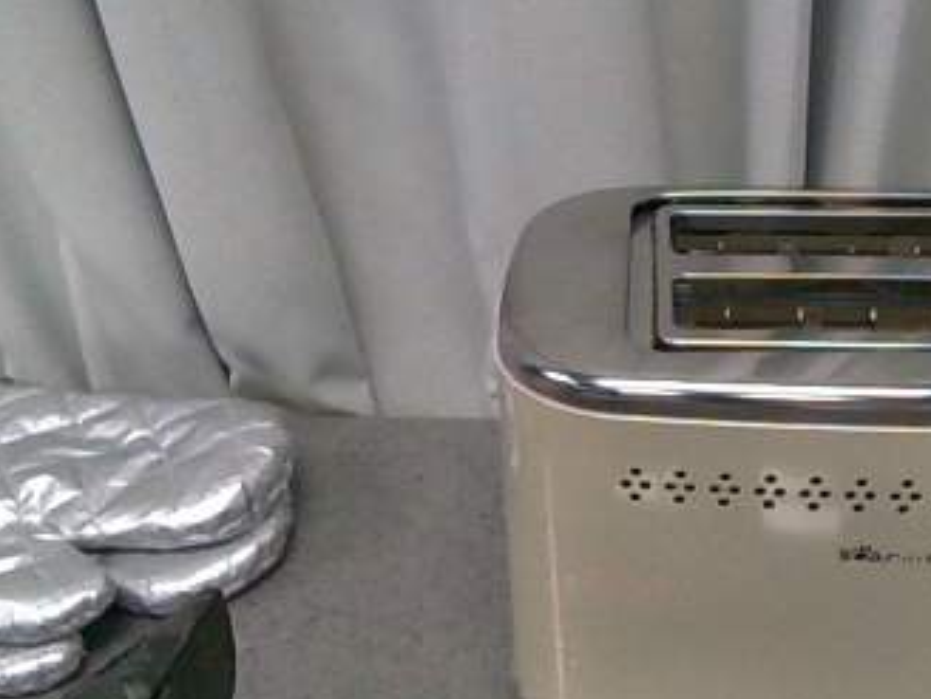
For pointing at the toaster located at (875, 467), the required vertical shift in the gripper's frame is down.
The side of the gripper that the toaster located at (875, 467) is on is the right.
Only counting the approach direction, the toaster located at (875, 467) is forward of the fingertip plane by 19.2 centimetres.
